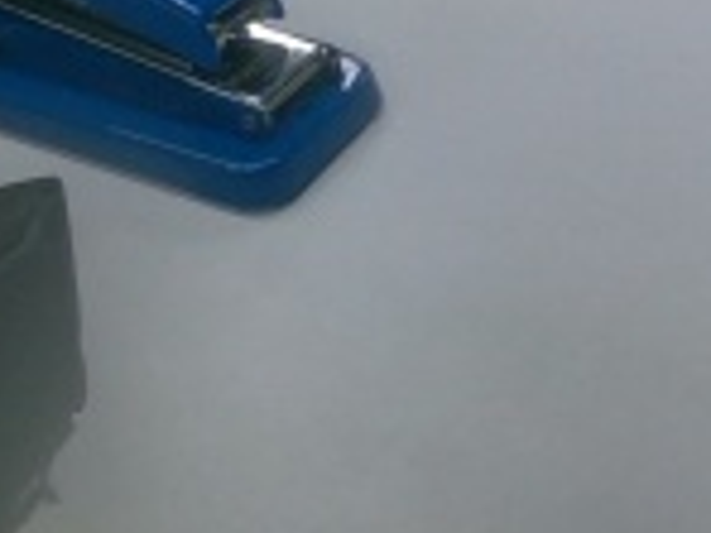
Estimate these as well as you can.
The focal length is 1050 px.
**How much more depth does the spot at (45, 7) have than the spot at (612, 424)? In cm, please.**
Close to 6.6 centimeters.

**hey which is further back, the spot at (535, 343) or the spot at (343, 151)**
The spot at (343, 151), it's more distant.

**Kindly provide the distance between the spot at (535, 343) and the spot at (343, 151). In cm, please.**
Just about 6.8 centimeters.

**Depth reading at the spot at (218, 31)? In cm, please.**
Its depth is about 21.4 centimeters.

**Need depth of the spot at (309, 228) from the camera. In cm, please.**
Depth: 21.5 centimeters.

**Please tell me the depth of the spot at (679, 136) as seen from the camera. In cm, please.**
About 22.5 centimeters.

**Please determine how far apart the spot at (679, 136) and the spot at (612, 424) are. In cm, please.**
Just about 8.0 centimeters.

